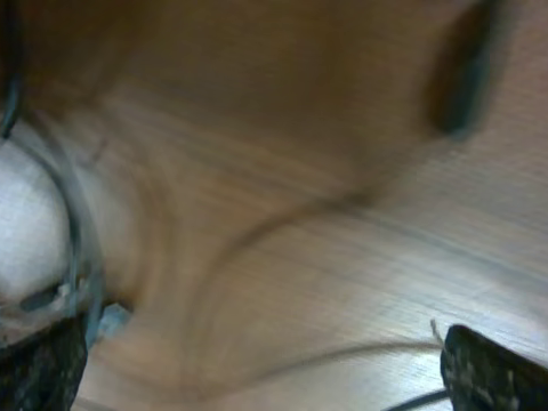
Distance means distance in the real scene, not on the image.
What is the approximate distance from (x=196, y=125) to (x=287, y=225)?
4.7cm

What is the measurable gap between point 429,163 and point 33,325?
0.592 feet

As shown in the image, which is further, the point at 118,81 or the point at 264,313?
the point at 264,313

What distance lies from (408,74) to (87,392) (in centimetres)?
19.4

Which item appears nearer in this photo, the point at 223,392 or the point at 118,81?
the point at 118,81

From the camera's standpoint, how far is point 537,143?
11.1 centimetres

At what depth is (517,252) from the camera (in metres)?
0.123

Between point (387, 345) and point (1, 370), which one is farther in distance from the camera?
point (387, 345)

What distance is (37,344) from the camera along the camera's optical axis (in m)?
0.075

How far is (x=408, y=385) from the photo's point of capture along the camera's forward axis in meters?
0.147

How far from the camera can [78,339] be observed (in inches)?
3.55

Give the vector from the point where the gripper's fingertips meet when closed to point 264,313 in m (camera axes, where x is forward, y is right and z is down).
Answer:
(0.051, -0.002, 0.008)

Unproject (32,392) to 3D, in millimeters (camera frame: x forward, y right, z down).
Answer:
(73, -49, 38)

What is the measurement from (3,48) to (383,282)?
15.7 centimetres

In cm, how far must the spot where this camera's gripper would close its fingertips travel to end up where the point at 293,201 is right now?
5.0

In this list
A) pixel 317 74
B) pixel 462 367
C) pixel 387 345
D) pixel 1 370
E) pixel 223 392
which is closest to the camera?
pixel 1 370

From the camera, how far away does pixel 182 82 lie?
0.396ft

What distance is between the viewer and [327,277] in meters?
0.136

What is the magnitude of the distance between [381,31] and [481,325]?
0.350 ft

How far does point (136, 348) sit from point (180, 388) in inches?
1.07

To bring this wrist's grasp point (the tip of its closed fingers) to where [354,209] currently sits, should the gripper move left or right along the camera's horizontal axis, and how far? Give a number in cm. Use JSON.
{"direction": "right", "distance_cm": 2.9}

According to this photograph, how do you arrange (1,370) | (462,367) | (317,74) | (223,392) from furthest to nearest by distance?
(223,392) > (317,74) > (462,367) > (1,370)

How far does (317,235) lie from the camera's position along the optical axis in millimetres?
131

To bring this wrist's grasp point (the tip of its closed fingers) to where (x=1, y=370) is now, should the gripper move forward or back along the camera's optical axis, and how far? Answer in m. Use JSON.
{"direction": "back", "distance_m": 0.030}

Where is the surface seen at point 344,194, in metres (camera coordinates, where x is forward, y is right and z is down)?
(0.125, 0.024, -0.004)

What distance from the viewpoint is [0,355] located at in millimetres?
69

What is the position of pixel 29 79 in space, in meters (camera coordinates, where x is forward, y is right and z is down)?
(0.128, -0.086, -0.045)
